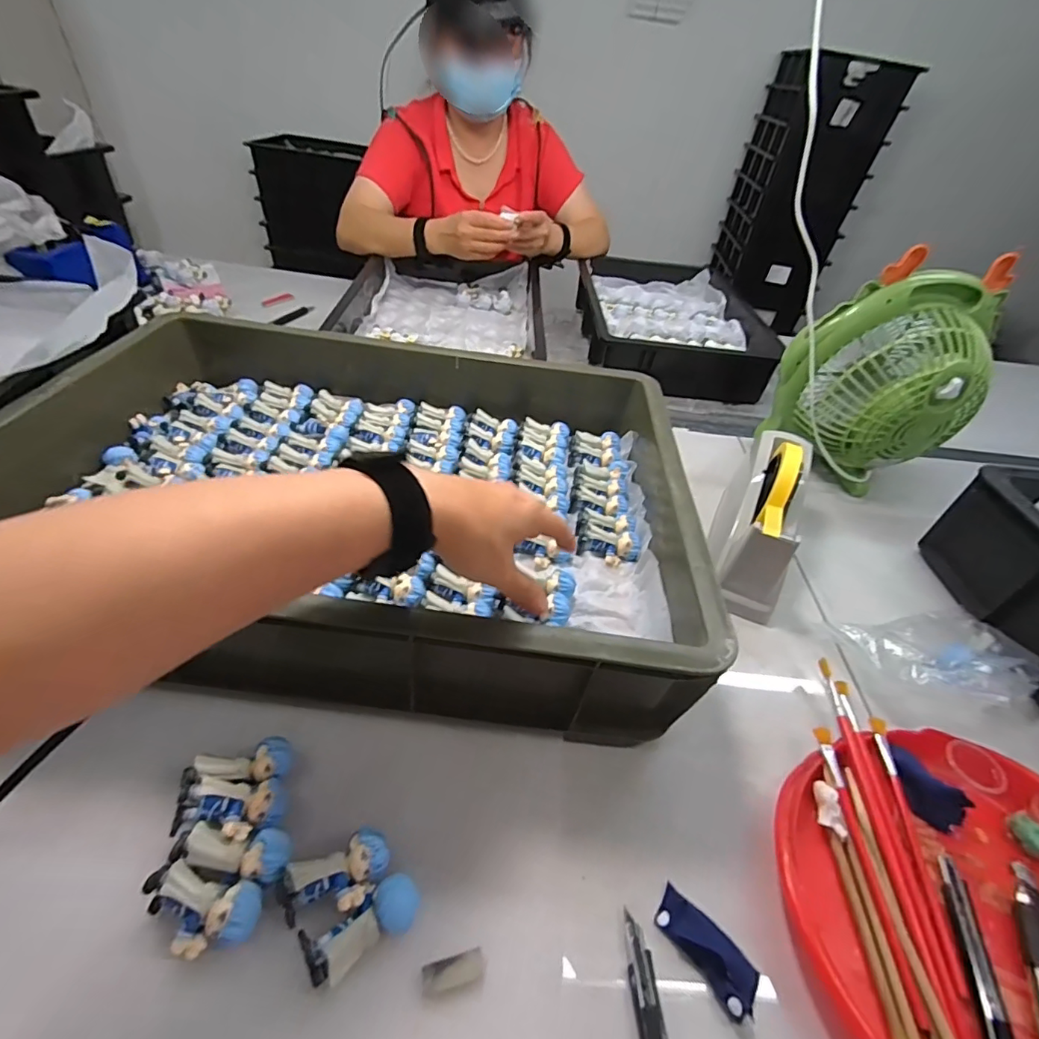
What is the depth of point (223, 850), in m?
0.289
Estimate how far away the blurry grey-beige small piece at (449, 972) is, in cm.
28.3
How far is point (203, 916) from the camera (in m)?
0.269
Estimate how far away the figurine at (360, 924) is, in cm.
28.5
